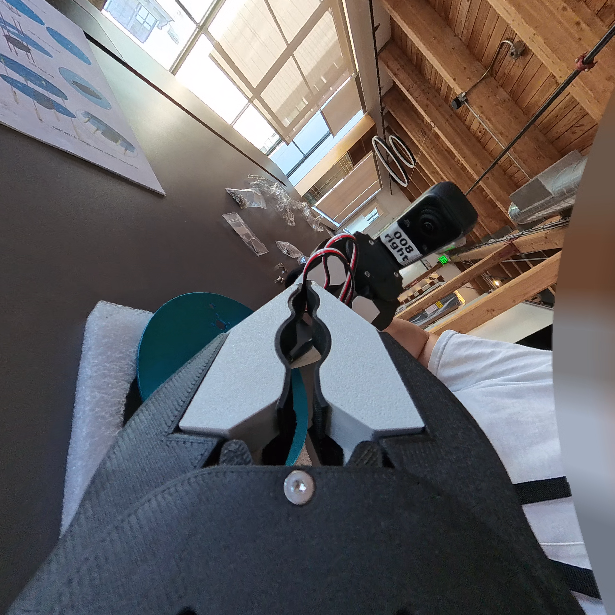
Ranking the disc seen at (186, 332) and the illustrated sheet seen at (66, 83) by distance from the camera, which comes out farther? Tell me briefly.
The illustrated sheet lies farther out.
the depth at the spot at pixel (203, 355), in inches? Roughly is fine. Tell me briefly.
I'd say 3 inches.
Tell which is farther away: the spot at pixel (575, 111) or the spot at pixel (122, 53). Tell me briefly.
I think the spot at pixel (575, 111).
